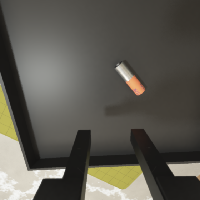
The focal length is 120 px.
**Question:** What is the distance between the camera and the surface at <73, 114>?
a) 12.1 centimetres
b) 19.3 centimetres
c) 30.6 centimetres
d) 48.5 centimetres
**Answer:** b

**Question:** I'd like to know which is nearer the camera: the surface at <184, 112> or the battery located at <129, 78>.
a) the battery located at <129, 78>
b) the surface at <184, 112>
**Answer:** a

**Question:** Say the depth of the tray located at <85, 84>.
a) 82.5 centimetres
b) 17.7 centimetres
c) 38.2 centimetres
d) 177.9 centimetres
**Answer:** b

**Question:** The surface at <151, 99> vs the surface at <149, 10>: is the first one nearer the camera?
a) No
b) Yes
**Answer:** a

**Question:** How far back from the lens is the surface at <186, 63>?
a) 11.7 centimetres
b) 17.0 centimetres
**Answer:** b

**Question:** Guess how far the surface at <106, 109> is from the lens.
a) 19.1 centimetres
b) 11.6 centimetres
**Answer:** a

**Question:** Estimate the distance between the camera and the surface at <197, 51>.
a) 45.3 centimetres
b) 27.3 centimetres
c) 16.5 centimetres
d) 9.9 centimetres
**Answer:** c

